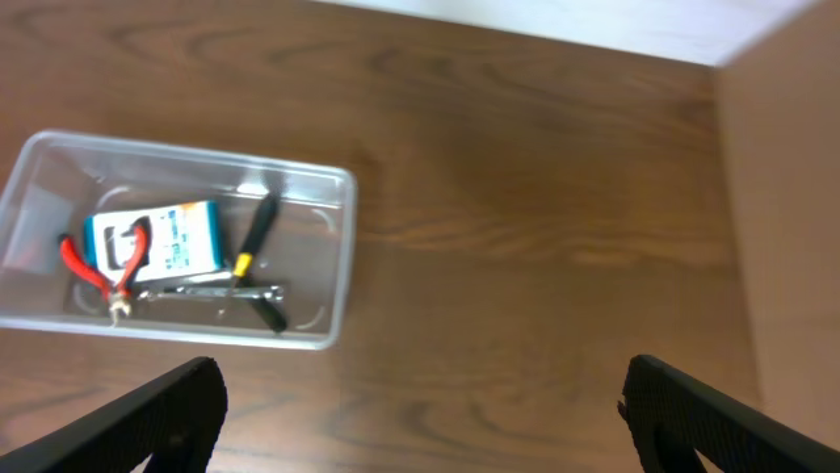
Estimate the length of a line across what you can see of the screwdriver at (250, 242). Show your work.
True size ≈ 12.9 cm
Edges: (224, 296), (274, 196)
Size in the image = √((274 − 224)² + (296 − 196)²) = 112 px
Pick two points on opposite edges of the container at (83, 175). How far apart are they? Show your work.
True size ≈ 18.7 cm
Edges: (166, 339), (183, 147)
Size in the image = √((183 − 166)² + (339 − 147)²) = 193 px
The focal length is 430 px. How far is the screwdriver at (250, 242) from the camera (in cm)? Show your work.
Depth = focal length × true size ÷ size in the image = 430 × 12.9 ÷ 112 = 49.5 cm
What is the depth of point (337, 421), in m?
0.477
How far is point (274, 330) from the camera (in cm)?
48.1
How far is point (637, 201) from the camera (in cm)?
60.8
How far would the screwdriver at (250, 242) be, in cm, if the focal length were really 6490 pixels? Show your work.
Depth = focal length × true size ÷ size in the image = 6490 × 12.9 ÷ 112 = 747.5 cm
